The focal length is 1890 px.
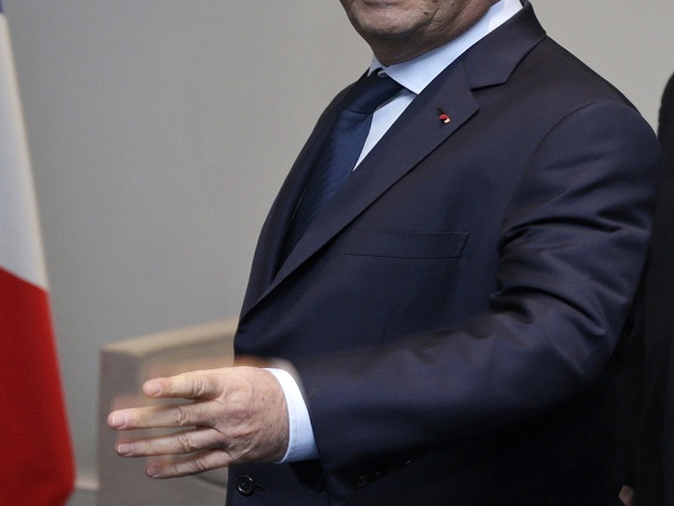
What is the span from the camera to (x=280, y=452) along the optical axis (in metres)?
1.55

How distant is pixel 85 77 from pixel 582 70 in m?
4.29

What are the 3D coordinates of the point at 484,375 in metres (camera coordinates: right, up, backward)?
(0.12, -0.10, -1.56)

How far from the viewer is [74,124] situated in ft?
19.7

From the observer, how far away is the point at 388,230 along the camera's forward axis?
5.77 ft

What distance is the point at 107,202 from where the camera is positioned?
19.6 feet

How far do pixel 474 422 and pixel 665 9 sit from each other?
3.86 meters

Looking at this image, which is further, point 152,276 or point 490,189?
point 152,276

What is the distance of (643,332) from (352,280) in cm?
115

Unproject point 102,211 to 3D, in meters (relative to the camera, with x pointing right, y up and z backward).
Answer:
(-0.74, 0.13, -5.99)

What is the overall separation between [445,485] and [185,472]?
1.07 feet

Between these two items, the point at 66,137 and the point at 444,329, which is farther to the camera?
the point at 66,137

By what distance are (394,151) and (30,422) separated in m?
3.19

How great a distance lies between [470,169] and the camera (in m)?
1.75

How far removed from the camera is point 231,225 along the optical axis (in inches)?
229

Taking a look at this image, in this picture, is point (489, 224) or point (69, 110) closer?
point (489, 224)

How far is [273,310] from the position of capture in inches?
71.6

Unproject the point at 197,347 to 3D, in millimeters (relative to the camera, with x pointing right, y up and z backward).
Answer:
(-381, -258, -5188)

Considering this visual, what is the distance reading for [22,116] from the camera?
5454mm

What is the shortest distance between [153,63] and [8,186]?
123cm

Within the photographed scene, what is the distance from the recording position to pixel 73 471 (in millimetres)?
4952
